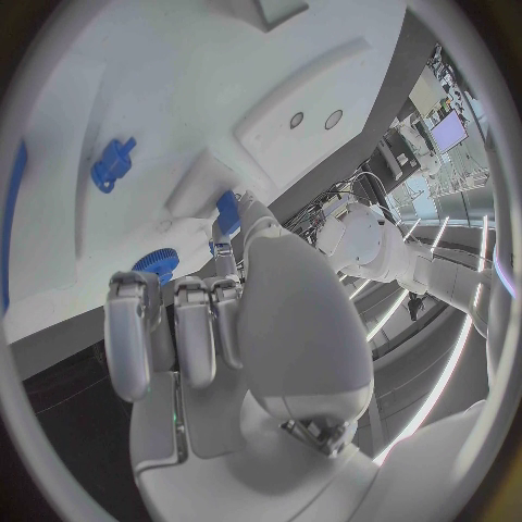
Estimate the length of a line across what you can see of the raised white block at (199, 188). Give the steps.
Actual size ≈ 5.2 cm
Opposite edges: (172, 217), (224, 164)
Size in the image = √((224 − 172)² + (217 − 164)²) = 74 px
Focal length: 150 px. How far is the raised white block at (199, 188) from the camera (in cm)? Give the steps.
Distance = focal length × actual size ÷ size in the image = 150 × 5.2 ÷ 74 = 10.5 cm
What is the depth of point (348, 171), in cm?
37.1
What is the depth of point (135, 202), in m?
0.074
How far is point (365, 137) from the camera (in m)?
0.212
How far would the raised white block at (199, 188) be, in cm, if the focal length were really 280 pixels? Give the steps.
Distance = focal length × actual size ÷ size in the image = 280 × 5.2 ÷ 74 = 19.7 cm
